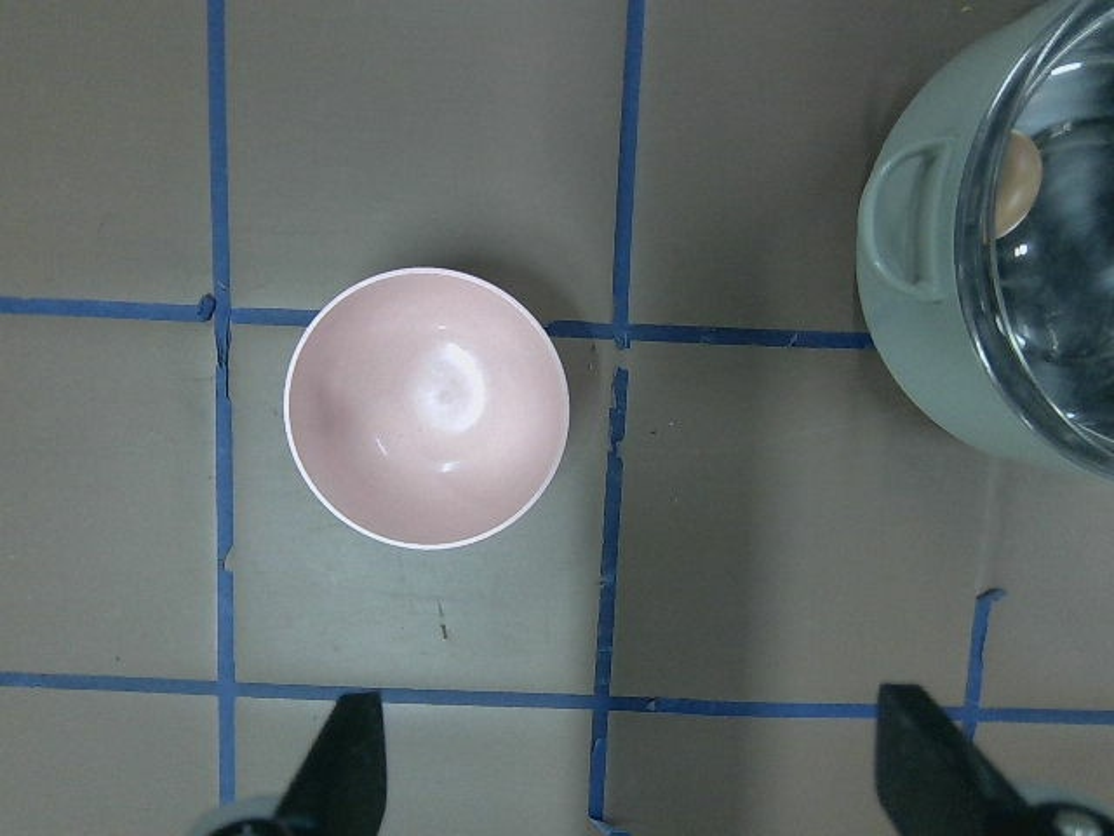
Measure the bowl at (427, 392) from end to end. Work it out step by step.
Real size ≈ 15.1 cm
Endpoints: (284, 408), (568, 408)
Size in pixels = 568 - 284 = 284 px
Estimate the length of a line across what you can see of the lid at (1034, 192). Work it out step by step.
Real size ≈ 16.4 cm
Endpoints: (1034, 44), (1034, 429)
Size in pixels = 429 - 44 = 385 px
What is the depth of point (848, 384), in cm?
49.0
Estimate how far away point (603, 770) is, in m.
0.524
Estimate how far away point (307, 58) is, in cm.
46.1
